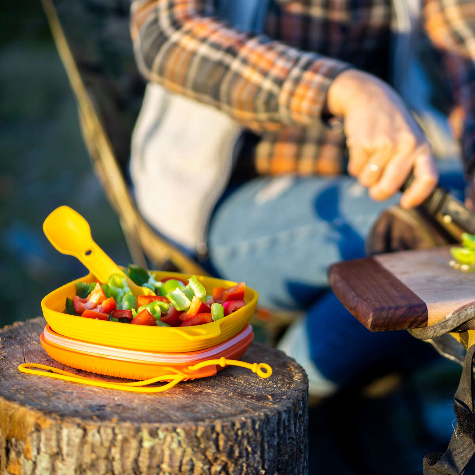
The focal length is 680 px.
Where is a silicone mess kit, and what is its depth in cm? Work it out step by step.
Position in the image: (132, 339)
Opposite edges: (47, 295), (267, 377)
Size in the image = √((267 - 47)² + (377 - 295)²) = 235 px
Physical size ≈ 19.8 cm
Distance = focal length × physical size / size in the image = 680 × 19.8 / 235 = 57.3 cm
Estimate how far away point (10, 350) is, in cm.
63.2
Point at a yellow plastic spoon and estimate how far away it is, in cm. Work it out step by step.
Position in the image: (83, 246)
Opposite edges: (48, 215), (154, 294)
Size in the image = √((154 - 48)² + (294 - 215)²) = 132 px
Physical size ≈ 12.4 cm
Distance = focal length × physical size / size in the image = 680 × 12.4 / 132 = 63.9 cm
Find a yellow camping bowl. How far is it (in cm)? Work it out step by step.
Position in the image: (144, 331)
Opposite edges: (45, 318), (246, 324)
Size in the image = √((246 - 45)² + (324 - 318)²) = 201 px
Physical size ≈ 16.6 cm
Distance = focal length × physical size / size in the image = 680 × 16.6 / 201 = 56.2 cm
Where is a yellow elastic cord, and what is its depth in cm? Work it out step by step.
Position in the image: (137, 384)
Opposite edges: (22, 371), (270, 371)
Size in the image = 270 - 22 = 248 px
Physical size ≈ 20.9 cm
Distance = focal length × physical size / size in the image = 680 × 20.9 / 248 = 57.3 cm
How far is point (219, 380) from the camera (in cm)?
60.3
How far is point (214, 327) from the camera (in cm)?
56.2
